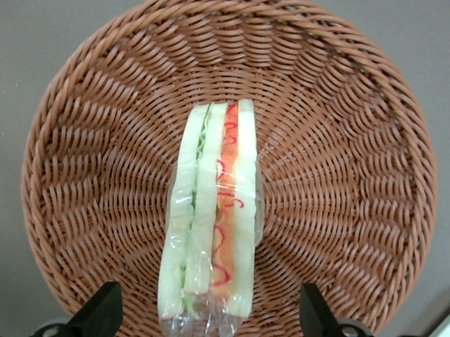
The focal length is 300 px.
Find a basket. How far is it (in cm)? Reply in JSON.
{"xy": [351, 157], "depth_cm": 24.9}
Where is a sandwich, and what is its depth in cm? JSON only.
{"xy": [214, 211], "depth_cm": 17.1}
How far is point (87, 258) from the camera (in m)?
0.247
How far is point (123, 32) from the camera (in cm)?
19.2
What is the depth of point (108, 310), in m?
0.133
